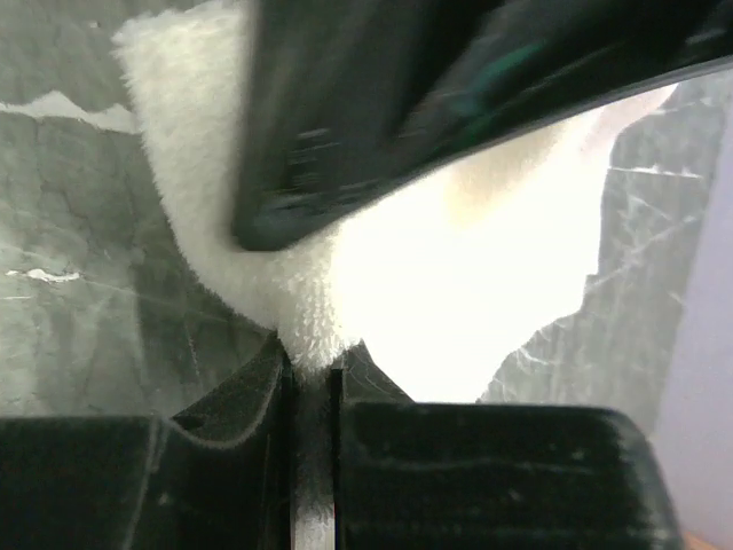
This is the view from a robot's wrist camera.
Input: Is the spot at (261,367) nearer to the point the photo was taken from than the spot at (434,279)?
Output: yes
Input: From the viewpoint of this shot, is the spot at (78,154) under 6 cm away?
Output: no
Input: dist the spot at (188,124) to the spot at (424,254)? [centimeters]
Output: 8.7 cm
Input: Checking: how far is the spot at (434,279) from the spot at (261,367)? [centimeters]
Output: 8.7 cm
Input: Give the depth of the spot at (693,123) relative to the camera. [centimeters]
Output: 40.3 cm
